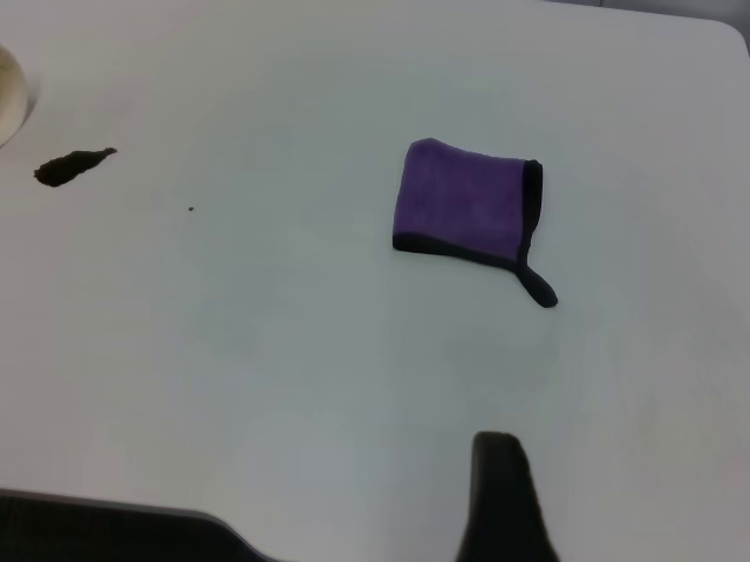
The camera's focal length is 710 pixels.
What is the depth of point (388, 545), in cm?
45.0
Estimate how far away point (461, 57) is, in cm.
70.8
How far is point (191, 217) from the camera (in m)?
0.586
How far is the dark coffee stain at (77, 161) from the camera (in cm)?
58.7
